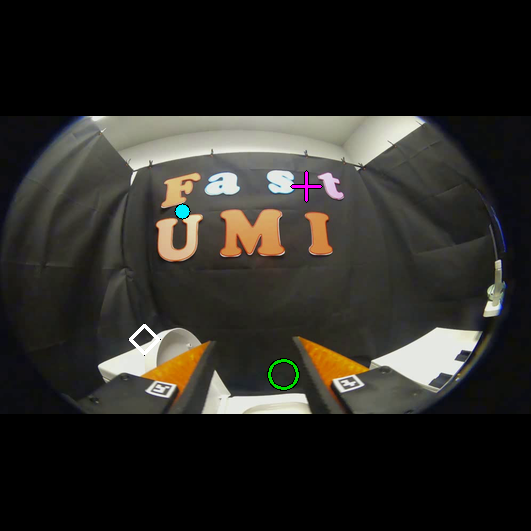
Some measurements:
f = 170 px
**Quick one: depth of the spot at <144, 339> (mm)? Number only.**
1004

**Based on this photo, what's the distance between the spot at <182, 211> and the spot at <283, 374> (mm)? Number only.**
1510

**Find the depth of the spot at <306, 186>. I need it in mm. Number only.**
1202

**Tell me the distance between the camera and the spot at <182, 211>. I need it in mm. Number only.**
1095

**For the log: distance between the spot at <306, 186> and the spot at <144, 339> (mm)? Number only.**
1858

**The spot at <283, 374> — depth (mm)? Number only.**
992

